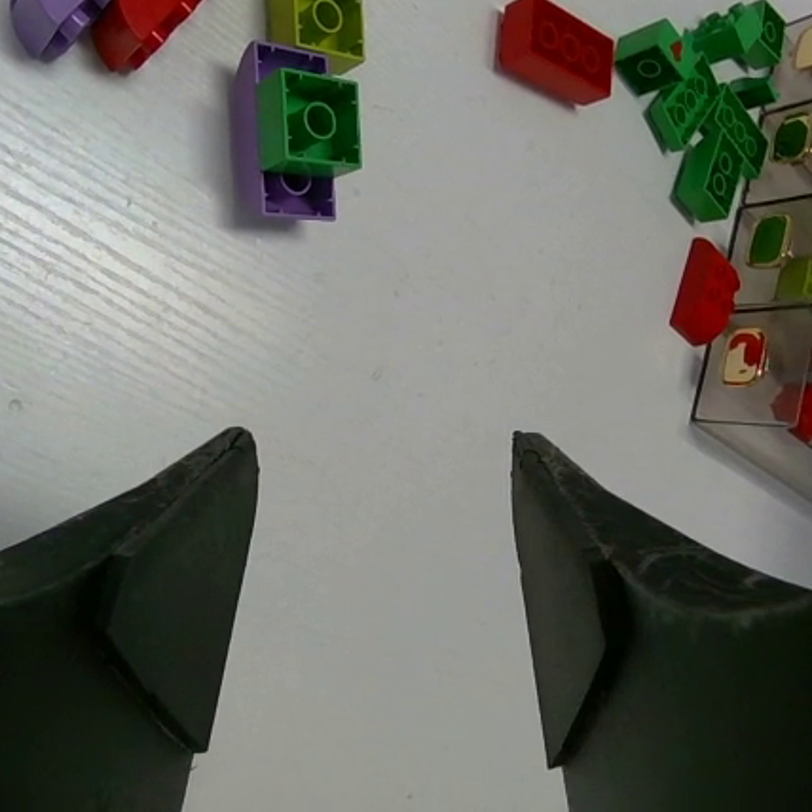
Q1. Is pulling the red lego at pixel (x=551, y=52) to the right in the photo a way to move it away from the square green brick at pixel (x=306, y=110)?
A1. yes

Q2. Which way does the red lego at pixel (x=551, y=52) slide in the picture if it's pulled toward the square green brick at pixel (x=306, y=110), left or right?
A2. left

